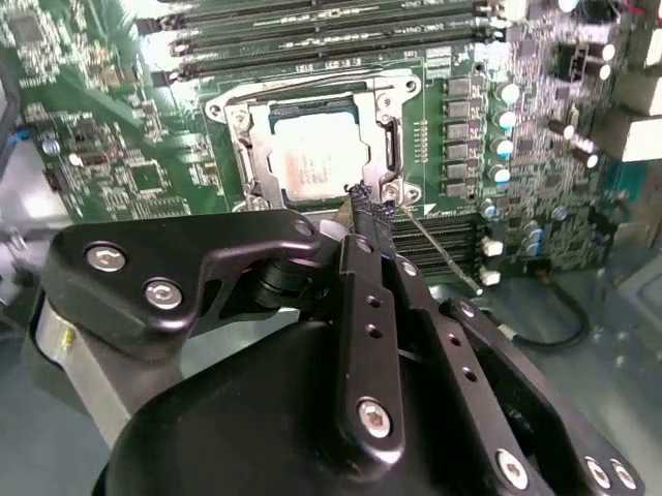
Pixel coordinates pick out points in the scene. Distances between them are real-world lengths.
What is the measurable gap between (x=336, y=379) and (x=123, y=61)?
0.186 m

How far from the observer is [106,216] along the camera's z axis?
0.228 m

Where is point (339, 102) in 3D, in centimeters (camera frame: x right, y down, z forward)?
(0.5, -6.8, 19.4)

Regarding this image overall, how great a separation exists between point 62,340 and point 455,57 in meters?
0.186

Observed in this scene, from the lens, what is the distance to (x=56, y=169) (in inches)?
8.34

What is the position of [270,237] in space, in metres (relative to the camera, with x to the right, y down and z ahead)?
(-0.014, -0.002, 0.101)

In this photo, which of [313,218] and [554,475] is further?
[313,218]

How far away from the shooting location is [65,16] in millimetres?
177

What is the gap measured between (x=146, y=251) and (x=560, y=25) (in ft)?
0.647

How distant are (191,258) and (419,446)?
0.054 m

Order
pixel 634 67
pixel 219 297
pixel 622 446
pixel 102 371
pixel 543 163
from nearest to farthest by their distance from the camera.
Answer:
pixel 102 371, pixel 219 297, pixel 622 446, pixel 634 67, pixel 543 163

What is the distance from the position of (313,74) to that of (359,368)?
0.155 metres

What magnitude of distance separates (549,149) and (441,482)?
193mm

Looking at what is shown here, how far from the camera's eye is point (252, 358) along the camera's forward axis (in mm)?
72

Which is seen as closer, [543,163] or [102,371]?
[102,371]

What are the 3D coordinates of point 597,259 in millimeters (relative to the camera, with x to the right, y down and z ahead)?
(160, 8, 243)

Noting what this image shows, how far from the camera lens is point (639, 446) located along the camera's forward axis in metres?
0.157

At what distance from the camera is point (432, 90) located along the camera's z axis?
19.3 cm

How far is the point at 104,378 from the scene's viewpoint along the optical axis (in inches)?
2.55

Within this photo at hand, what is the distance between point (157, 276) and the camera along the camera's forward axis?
0.073m

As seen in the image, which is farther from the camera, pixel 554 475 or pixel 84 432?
pixel 84 432

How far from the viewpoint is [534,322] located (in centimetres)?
21.8

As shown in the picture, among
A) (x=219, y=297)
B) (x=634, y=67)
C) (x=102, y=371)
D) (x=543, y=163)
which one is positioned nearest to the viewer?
(x=102, y=371)
